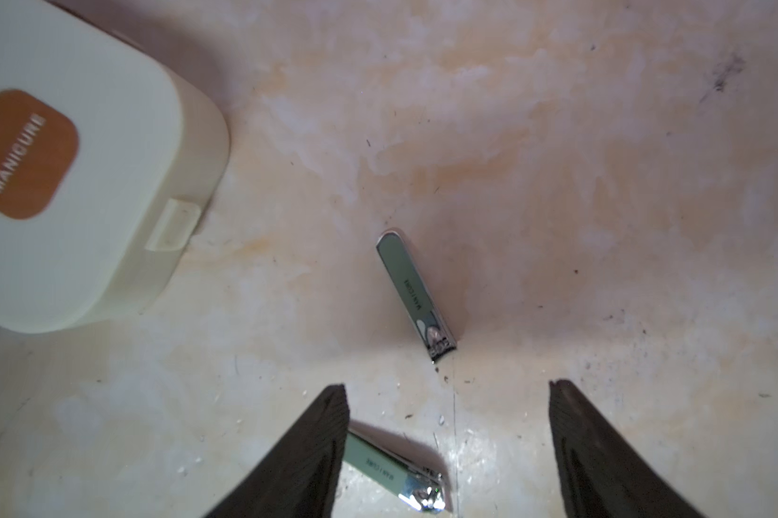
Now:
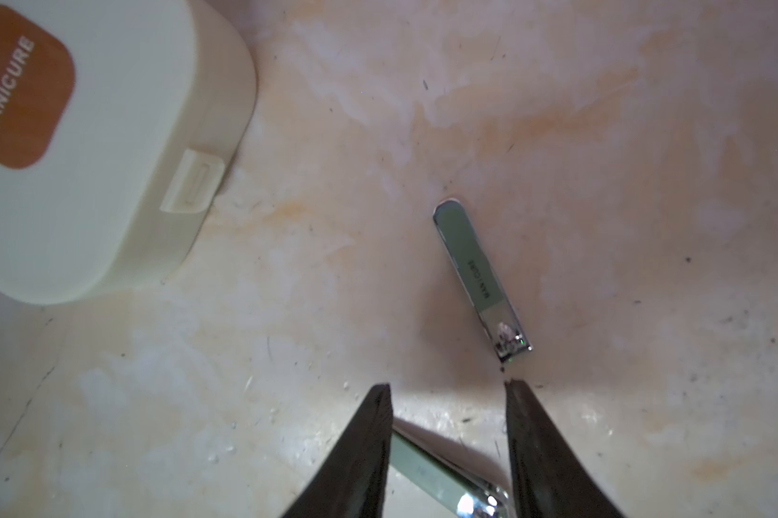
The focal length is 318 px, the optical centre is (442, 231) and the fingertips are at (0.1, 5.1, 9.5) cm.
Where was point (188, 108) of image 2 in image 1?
[174, 167]
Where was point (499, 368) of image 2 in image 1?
[434, 368]
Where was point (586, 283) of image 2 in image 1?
[500, 294]
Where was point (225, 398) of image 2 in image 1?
[194, 414]
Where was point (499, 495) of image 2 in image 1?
[440, 480]
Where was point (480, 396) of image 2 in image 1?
[419, 394]
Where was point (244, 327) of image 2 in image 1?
[214, 347]
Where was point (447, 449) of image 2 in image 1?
[394, 443]
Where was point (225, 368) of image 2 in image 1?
[195, 386]
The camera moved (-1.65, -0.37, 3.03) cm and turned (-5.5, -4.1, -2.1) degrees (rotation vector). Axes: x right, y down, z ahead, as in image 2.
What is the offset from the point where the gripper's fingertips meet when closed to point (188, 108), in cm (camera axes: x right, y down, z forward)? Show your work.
Same point in image 1: (174, 167)
Lens distortion: small, but non-square pixels can throw off triangulation
Depth ≈ 9.9 cm
Right of the camera ≈ -7.9 cm
Down from the camera ≈ -3.6 cm
From the fingertips = (right, down, depth) − fingertips = (-7.9, -3.6, 9.9) − (0.1, 5.1, 9.5) = (-8.0, -8.7, 0.4) cm
Would the fingertips close on that exact spot? no
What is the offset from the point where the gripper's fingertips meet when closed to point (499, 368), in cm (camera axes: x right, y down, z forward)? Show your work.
Same point in image 1: (434, 368)
Lens distortion: small
With the camera's turn undone = (434, 368) rotated by (5.5, 4.1, 2.1) degrees = (452, 333)
Parallax in x = 452 − 499 = -47 px
Pixels from centre = 452 − 442 = 10 px
Depth = (focal length × move right − pixels from centre × move ahead) / parallax = (318 × (-1.65) − 10 × 3.03) / (-47) = (-524.7 − 30.3) / (-47) = -555 / (-47) = 11.8 cm
Right of the camera ≈ 2.1 cm
Down from the camera ≈ 4.7 cm
From the fingertips = (right, down, depth) − fingertips = (2.1, 4.7, 11.8) − (0.1, 5.1, 9.5) = (2.0, -0.4, 2.3) cm
Would the fingertips close on that exact spot? no
